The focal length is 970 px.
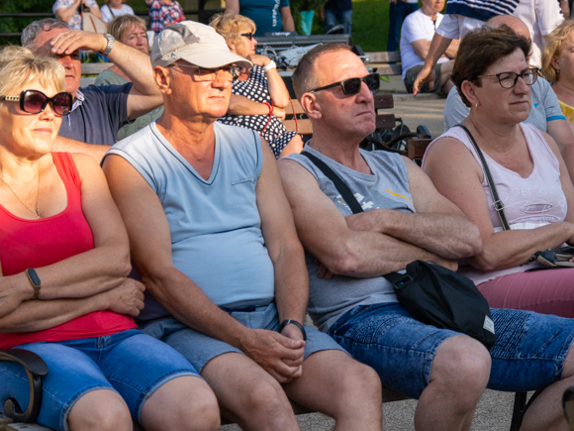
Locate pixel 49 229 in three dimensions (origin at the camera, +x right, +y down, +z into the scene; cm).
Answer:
(-77, 5, 319)

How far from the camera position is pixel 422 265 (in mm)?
3437

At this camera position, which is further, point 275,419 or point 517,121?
point 517,121

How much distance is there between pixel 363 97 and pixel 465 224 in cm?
63

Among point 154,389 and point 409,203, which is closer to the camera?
point 154,389

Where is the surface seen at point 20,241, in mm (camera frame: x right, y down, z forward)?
(-853, 82, 3124)

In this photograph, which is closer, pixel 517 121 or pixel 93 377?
pixel 93 377

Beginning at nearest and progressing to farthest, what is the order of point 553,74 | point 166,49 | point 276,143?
point 166,49 → point 553,74 → point 276,143

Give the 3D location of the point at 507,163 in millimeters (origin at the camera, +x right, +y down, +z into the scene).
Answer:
(919, -215, 4037)

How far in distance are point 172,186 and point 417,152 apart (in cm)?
198

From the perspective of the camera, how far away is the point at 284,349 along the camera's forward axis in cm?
311

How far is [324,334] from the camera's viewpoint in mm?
3346

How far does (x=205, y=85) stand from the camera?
351cm

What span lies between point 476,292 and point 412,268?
24cm

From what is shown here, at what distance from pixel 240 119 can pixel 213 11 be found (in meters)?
11.5

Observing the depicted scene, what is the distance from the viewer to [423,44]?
1149cm

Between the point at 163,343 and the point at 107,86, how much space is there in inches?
87.7

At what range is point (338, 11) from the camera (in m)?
17.0

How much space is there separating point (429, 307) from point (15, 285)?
137cm

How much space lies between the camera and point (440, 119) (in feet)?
38.9

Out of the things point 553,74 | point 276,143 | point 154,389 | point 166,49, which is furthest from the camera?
point 276,143

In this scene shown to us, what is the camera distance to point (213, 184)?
3453mm

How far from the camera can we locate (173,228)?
3.36 meters
